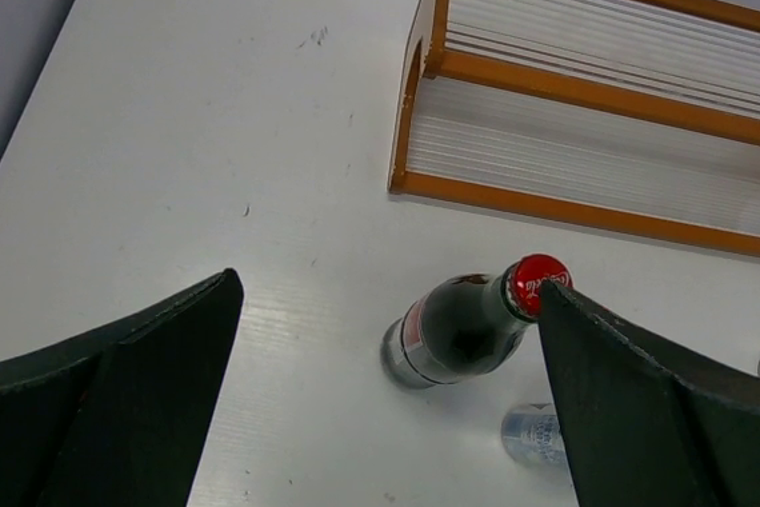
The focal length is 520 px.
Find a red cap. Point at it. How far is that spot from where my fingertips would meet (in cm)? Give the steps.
Where the fingertips would meet: pixel (387, 288), depth: about 14.9 cm
Red cap: pixel (536, 268), depth: about 21.8 cm
Ahead = object depth - fingertip depth = 21.8 - 14.9 = 6.9 cm
Right of the fingertips: about 5.9 cm
Down from the fingertips: about 0.0 cm
Distance = sqrt(ahead^2 + right^2 + down^2) = sqrt(6.9^2 + 5.9^2 + 0.0^2) = 9.1 cm
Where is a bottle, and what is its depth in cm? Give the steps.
Position in the image: (456, 335)
Edges: (462, 277), (491, 368)
Span in the image = sqrt((491 - 462)^2 + (368 - 277)^2) = 96 px
True span: about 5.5 cm
Distance from the camera = focal length * true span / span in the image = 520 * 5.5 / 96 = 29.8 cm
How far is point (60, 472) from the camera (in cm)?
7.5
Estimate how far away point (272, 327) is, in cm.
46.2
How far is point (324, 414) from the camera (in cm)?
44.8
